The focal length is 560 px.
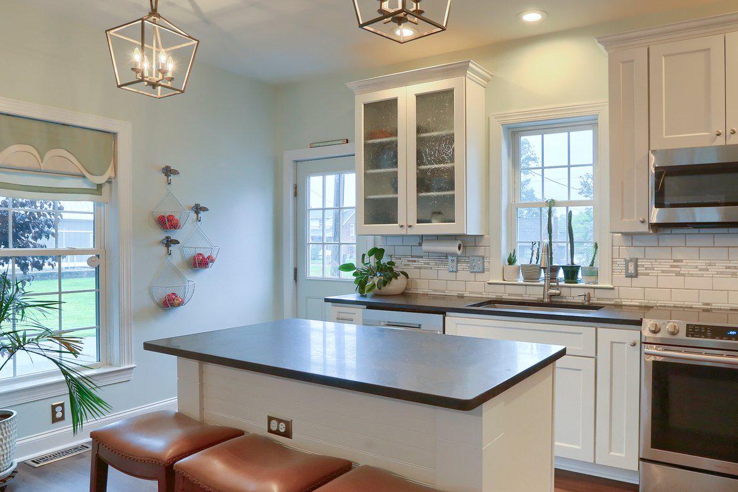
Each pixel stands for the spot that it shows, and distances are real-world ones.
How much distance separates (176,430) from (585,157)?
9.57 feet

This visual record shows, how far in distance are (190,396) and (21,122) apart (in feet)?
7.57

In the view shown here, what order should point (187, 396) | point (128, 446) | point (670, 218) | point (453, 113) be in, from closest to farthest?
point (128, 446) → point (187, 396) → point (670, 218) → point (453, 113)

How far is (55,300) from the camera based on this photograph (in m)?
3.81

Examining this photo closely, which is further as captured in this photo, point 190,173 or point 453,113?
point 190,173

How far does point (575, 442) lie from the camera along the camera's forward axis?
299 centimetres

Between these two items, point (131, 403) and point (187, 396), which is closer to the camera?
point (187, 396)

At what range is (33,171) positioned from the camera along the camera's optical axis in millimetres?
3660

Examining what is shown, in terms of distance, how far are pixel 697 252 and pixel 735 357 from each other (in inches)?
32.6

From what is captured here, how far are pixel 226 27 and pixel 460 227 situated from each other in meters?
2.03

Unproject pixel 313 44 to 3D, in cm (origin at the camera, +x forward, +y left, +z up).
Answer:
(412, 39, 146)

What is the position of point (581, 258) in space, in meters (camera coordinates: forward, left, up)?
(3.57, -1.42, -0.08)

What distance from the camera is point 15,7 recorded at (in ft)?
11.7

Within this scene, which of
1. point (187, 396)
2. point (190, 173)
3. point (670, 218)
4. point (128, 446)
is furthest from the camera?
point (190, 173)

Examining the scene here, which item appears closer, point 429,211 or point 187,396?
point 187,396

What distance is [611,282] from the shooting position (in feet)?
11.2

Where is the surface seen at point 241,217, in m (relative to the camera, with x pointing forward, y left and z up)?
(4.89, 1.05, 0.24)

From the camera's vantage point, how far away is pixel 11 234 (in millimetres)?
3619

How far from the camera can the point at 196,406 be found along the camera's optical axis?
2.26 m

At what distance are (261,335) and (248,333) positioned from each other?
8 centimetres

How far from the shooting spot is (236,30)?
3856 mm

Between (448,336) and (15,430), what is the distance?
258 centimetres

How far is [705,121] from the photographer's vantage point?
2.81 m
